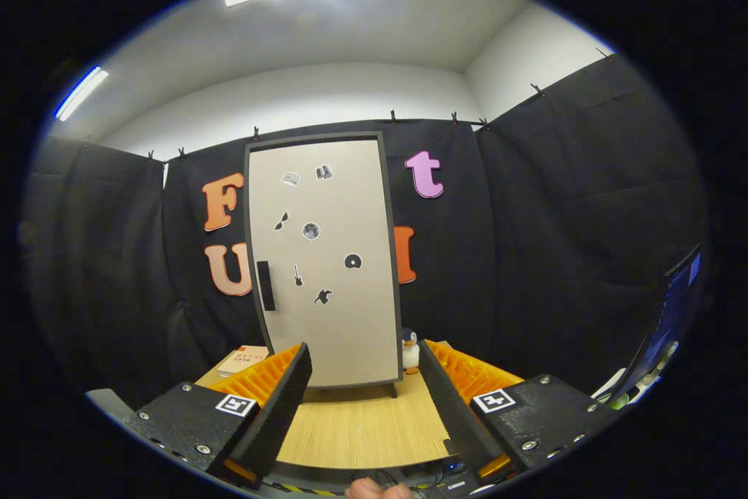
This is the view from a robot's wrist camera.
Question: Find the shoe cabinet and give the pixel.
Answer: 323,259

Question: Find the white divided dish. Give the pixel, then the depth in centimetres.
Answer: This image doesn't seem to have a white divided dish in it.

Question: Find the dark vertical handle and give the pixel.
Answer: 265,285

